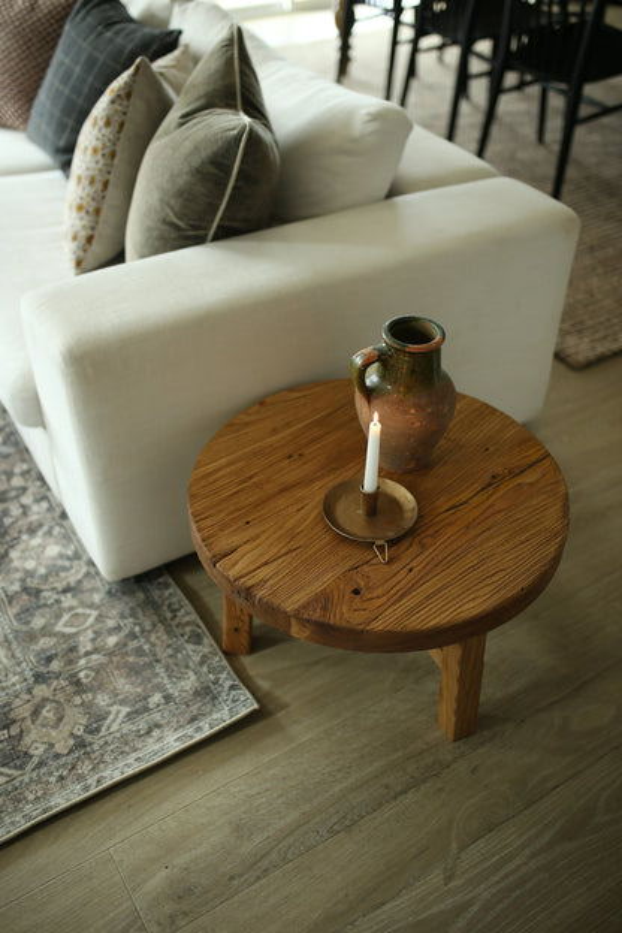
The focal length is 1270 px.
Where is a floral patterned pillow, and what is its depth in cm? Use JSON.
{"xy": [115, 157], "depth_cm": 254.6}
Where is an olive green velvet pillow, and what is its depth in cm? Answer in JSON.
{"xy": [207, 159], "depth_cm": 223.2}
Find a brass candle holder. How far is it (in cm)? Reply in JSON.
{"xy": [371, 512], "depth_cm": 202.7}
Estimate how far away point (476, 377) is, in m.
2.58
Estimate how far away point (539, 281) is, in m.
2.50
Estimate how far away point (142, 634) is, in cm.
237.5
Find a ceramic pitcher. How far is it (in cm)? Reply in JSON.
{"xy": [405, 392], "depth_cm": 203.3}
